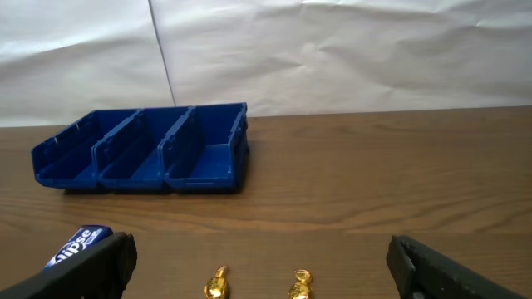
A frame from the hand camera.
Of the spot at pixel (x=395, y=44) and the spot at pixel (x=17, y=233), the spot at pixel (x=17, y=233) is lower.
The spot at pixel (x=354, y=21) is 184 millimeters above the work surface.
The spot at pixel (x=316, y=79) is 80 millimeters above the work surface.
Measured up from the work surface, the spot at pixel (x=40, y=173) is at 47 millimeters.
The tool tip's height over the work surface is 170 millimeters.
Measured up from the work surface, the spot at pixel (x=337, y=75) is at 86 millimeters.
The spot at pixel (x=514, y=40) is 131 millimeters above the work surface.
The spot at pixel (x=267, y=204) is 0 millimeters above the work surface.
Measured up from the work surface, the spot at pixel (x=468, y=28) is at 159 millimeters.
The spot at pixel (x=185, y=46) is 163 millimeters above the work surface.
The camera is 246 millimeters above the work surface.
